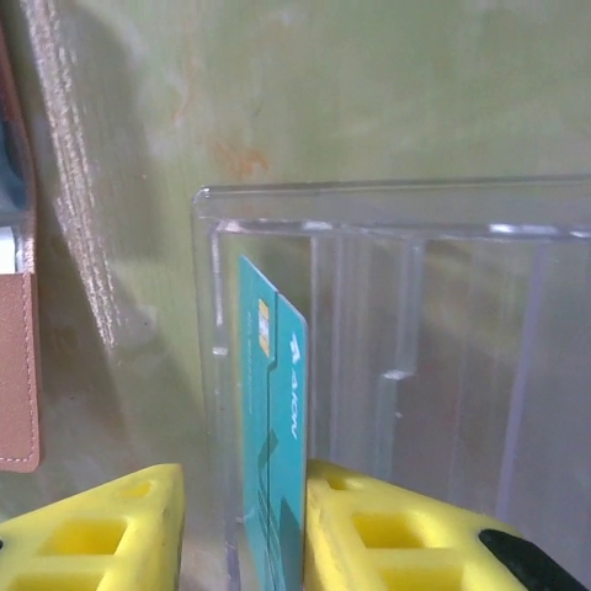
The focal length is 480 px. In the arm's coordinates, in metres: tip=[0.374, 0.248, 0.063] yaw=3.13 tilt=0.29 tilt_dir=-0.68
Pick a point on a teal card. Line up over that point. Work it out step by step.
Teal card: at (275, 357)
Going straight down, the gripper lands at: (244, 468)
Gap right in the picture ~ 0.007 m
Gap up in the picture ~ 0.026 m
Picture right, in the arm's axes = (cos(yaw), sin(yaw)) = (cos(3.13), sin(3.13)) = (-1.000, 0.012)
Picture up, in the arm's axes = (-sin(yaw), cos(yaw)) = (-0.012, -1.000)
Move = gap right * picture right + gap up * picture up = 0.007 * (-1.000, 0.012) + 0.026 * (-0.012, -1.000) = (-0.007, -0.026) m
Goal = tip + move = (0.374, 0.248) + (-0.007, -0.026) = (0.367, 0.222) m
Distance to move = sqrt((-0.007)**2 + (-0.026)**2) = 0.027 m
Lined up already (within 0.02 m)? 0.027 >= 0.02, so no
